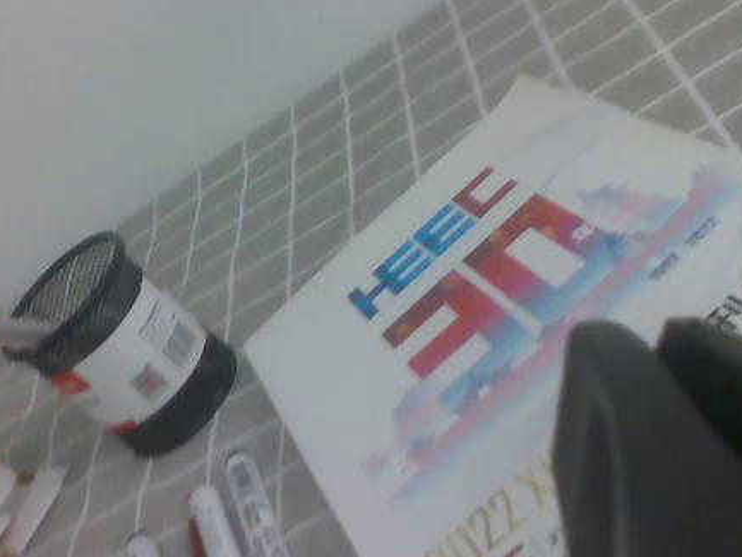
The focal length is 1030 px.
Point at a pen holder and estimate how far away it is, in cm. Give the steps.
Position in the image: (122, 347)
Edge pixels: (75, 398), (173, 300)
Size in the image = sqrt((173 - 75)^2 + (398 - 300)^2) = 139 px
Actual size ≈ 7.3 cm
Distance from the camera = focal length * actual size / size in the image = 1030 * 7.3 / 139 = 54.1 cm
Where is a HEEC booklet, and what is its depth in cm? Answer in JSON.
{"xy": [480, 359], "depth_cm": 41.1}
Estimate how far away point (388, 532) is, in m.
0.382
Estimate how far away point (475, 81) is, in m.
0.621
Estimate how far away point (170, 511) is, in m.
0.513
